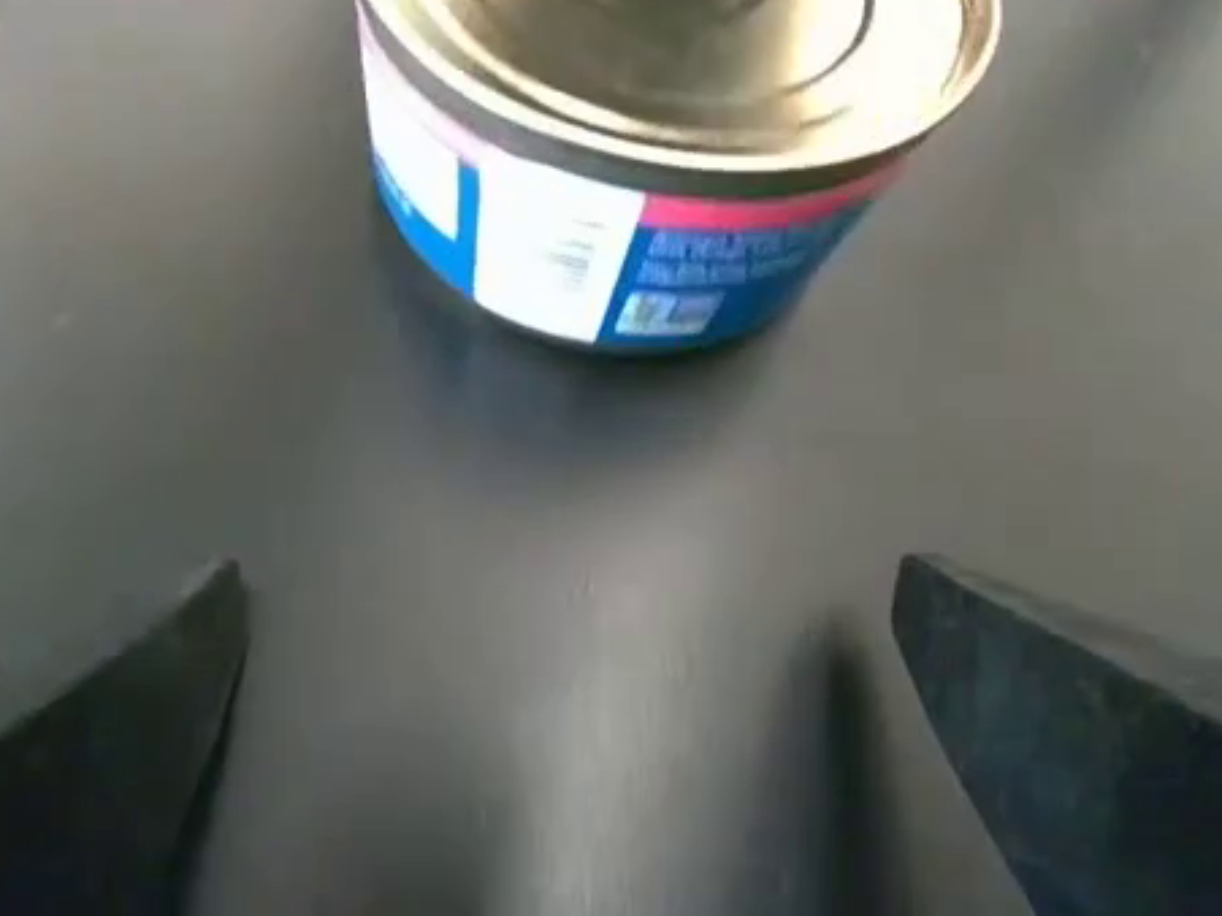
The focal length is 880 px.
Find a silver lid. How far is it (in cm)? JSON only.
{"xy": [722, 52], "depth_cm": 10.2}
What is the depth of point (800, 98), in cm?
10.1
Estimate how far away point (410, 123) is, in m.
0.11
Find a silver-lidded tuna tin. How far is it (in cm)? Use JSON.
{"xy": [657, 101], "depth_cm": 9.8}
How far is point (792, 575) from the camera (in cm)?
12.2
